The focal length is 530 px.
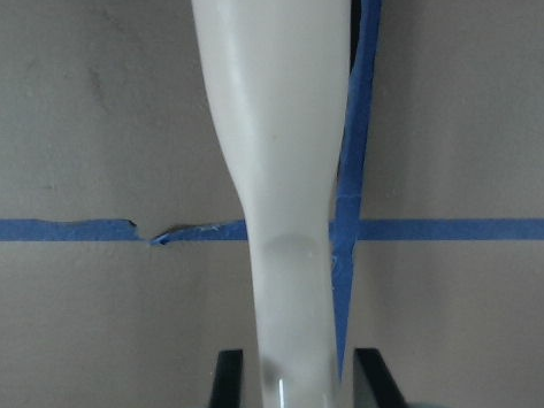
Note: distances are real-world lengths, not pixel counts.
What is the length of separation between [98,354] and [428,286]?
147mm

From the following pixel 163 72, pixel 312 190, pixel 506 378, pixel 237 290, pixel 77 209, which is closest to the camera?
pixel 312 190

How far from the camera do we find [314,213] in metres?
0.145

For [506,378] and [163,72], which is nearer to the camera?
[163,72]

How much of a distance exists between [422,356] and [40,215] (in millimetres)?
175

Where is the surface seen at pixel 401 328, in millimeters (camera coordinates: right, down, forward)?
(57, 54, 237)

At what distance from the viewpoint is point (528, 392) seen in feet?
0.848

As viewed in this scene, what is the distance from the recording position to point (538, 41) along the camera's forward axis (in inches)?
7.17

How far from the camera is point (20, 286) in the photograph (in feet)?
0.720

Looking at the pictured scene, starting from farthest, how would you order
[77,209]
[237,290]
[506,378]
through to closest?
[506,378] → [237,290] → [77,209]

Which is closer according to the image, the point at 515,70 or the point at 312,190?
the point at 312,190

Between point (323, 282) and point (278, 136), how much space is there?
43mm

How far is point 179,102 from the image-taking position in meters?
0.187

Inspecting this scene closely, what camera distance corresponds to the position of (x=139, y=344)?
0.774 ft

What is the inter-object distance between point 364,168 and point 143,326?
0.382 feet

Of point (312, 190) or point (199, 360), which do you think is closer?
point (312, 190)

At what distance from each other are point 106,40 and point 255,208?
8.1cm

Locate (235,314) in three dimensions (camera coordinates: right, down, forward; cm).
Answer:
(-1.6, 4.7, 23.0)

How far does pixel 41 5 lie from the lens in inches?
6.68

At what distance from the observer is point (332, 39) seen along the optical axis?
136 millimetres

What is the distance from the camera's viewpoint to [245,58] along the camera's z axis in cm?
13.5

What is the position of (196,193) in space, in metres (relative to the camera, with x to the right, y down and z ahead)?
(-0.029, -0.004, 0.203)

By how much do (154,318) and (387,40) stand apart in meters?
0.146
